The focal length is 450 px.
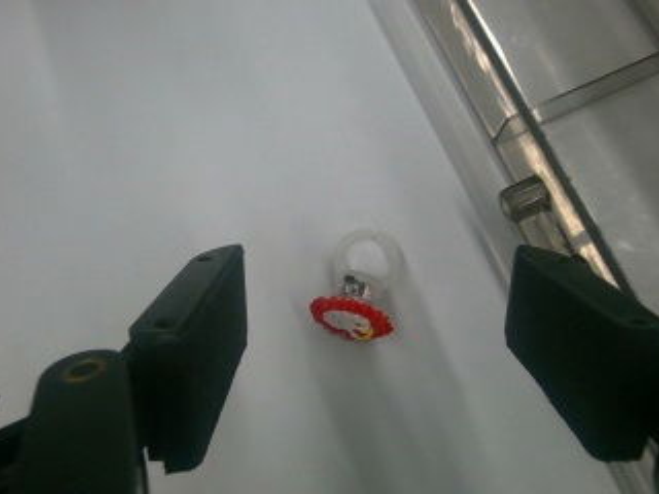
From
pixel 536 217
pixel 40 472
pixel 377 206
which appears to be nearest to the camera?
pixel 40 472

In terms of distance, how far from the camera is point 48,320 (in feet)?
0.48

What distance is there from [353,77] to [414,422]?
0.12m

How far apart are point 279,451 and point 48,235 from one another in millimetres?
107

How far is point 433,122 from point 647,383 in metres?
0.11

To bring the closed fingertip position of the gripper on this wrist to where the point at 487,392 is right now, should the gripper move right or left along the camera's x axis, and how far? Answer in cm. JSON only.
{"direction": "right", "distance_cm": 3.8}

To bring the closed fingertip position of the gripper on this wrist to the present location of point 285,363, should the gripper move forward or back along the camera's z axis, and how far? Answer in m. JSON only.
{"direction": "forward", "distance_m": 0.026}

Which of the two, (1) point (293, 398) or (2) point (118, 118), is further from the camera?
(2) point (118, 118)

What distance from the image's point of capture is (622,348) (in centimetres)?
6.4

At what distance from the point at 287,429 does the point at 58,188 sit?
0.11 meters

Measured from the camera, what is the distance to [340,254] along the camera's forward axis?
14.5cm

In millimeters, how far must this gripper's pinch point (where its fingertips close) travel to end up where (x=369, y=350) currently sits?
36

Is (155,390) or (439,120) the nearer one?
(155,390)

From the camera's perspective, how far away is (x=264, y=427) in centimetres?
13.5

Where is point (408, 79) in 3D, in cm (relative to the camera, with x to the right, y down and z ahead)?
(2.8, -5.9, 15.7)

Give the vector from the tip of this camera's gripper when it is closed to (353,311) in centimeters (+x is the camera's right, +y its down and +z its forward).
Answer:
(-0.2, 1.1, 0.7)

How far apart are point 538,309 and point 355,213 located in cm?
7.4

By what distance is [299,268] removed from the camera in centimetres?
14.5

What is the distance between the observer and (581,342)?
73 millimetres

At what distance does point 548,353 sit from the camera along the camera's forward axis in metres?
0.08

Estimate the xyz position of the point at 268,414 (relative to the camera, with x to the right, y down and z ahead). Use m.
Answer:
(-0.018, 0.051, 0.136)

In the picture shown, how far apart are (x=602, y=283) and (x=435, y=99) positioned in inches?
3.80

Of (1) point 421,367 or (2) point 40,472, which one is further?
(1) point 421,367

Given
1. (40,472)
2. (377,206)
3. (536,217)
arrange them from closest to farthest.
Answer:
1. (40,472)
2. (536,217)
3. (377,206)

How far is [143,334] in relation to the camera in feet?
0.21

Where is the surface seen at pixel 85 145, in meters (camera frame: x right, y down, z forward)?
(-0.088, -0.037, 0.160)

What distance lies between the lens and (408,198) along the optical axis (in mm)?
147
